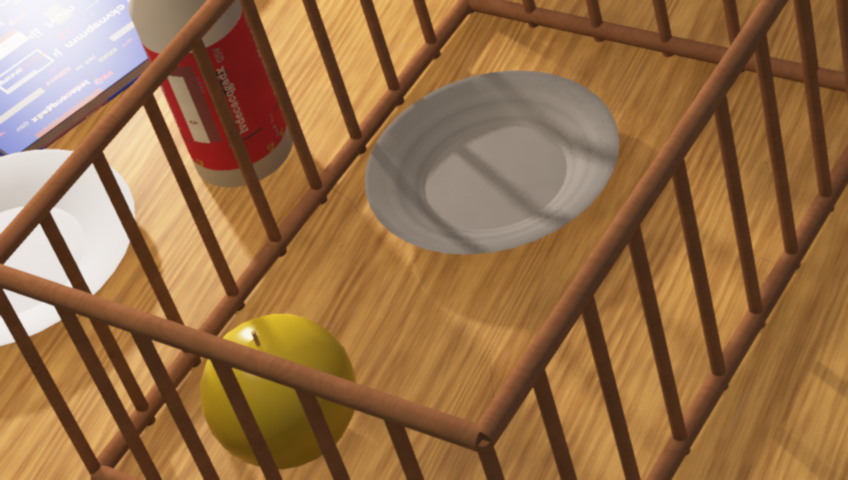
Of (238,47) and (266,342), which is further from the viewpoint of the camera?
(238,47)

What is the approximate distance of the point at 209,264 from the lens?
1.255 meters

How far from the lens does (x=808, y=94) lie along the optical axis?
1.105 m

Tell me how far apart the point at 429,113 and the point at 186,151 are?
0.545ft

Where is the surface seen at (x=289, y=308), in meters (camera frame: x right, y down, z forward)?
(-0.079, 0.040, 1.214)

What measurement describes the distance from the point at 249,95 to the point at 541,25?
0.662 feet

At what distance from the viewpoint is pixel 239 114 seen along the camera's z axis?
1.259m

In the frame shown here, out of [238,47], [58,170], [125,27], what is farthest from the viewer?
[125,27]

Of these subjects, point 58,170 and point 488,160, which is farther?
point 488,160

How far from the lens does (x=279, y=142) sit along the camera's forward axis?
1294 mm

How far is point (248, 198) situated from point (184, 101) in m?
0.078

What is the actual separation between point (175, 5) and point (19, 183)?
20.1cm

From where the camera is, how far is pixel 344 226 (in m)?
1.251

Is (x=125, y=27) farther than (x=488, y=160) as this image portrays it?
Yes

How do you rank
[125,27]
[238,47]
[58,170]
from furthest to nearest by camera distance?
[125,27], [238,47], [58,170]

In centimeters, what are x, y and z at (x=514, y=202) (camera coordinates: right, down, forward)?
(5.4, -2.2, 122.6)

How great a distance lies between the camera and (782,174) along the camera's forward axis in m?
1.092

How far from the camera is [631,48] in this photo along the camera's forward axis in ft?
4.273

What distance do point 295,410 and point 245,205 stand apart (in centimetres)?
23.8

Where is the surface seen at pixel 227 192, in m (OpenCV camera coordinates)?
(-0.123, -0.030, 1.296)

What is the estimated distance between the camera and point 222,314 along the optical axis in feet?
3.957

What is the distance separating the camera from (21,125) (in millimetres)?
1373

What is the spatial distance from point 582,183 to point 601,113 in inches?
2.08
